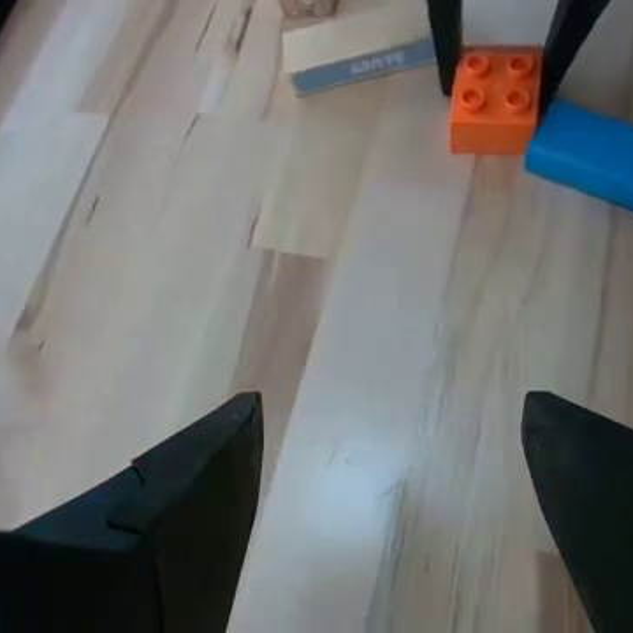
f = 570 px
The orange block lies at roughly 21.4 cm from the camera.
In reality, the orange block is 3.1 cm wide.
